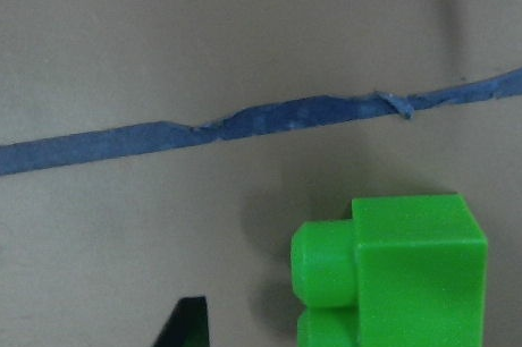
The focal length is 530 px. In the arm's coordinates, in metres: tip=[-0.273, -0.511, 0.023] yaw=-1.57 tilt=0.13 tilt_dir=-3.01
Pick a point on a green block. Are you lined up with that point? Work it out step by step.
Green block: pixel (388, 281)
Going straight down, the gripper lands at: (365, 307)
Error right in the image ≈ 0.006 m
Error up in the image ≈ 0.011 m
Image right, in the arm's axes = (cos(yaw), sin(yaw)) = (cos(-1.57), sin(-1.57)) = (0.001, -1.000)
Image up, in the arm's axes = (-sin(yaw), cos(yaw)) = (1.000, 0.001)
Move = error right · image right + error up · image up = 0.006 · (0.001, -1.000) + 0.011 · (1.000, 0.001) = (0.011, -0.006) m
Goal = tip + move = (-0.273, -0.511) + (0.011, -0.006) = (-0.262, -0.517) m
Distance to move = √(0.011² + (-0.006)²) = 0.013 m
Lined up (within 0.02 m)? 0.013 < 0.02, so yes
